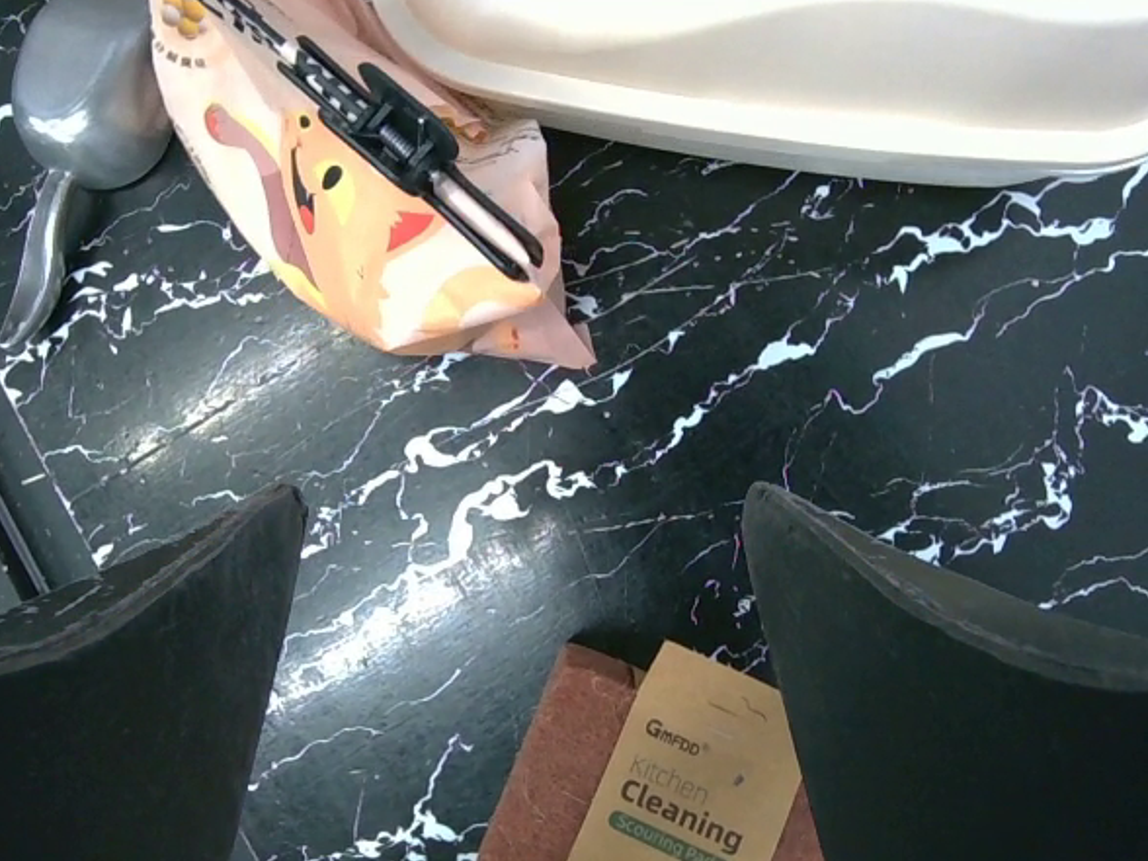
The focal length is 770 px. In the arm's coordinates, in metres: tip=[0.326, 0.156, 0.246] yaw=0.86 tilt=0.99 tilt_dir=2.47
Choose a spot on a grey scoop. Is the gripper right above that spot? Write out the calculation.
Grey scoop: pixel (90, 116)
Where the gripper would land: (560, 504)
Gap right in the picture ≈ -0.233 m
Gap up in the picture ≈ 0.194 m
Picture right, in the arm's axes = (cos(yaw), sin(yaw)) = (cos(0.86), sin(0.86)) = (0.652, 0.758)
Picture up, in the arm's axes = (-sin(yaw), cos(yaw)) = (-0.758, 0.652)
Move = gap right × picture right + gap up × picture up = -0.233 × (0.652, 0.758) + 0.194 × (-0.758, 0.652) = (-0.299, -0.050) m
New position = tip + move = (0.326, 0.156) + (-0.299, -0.050) = (0.027, 0.106) m
Length of the move = √((-0.299)² + (-0.050)²) = 0.303 m
Lined up (within 0.02 m)? 0.303 ≥ 0.02, so no
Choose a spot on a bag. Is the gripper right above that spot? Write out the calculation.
Bag: pixel (360, 248)
Where the gripper would land: (560, 504)
Gap right in the picture ≈ -0.072 m
Gap up in the picture ≈ 0.096 m
Picture right, in the arm's axes = (cos(yaw), sin(yaw)) = (cos(0.86), sin(0.86)) = (0.652, 0.758)
Picture up, in the arm's axes = (-sin(yaw), cos(yaw)) = (-0.758, 0.652)
Move = gap right × picture right + gap up × picture up = -0.072 × (0.652, 0.758) + 0.096 × (-0.758, 0.652) = (-0.120, 0.008) m
New position = tip + move = (0.326, 0.156) + (-0.120, 0.008) = (0.206, 0.164) m
Length of the move = √((-0.120)² + 0.008²) = 0.120 m
Lined up (within 0.02 m)? 0.120 ≥ 0.02, so no
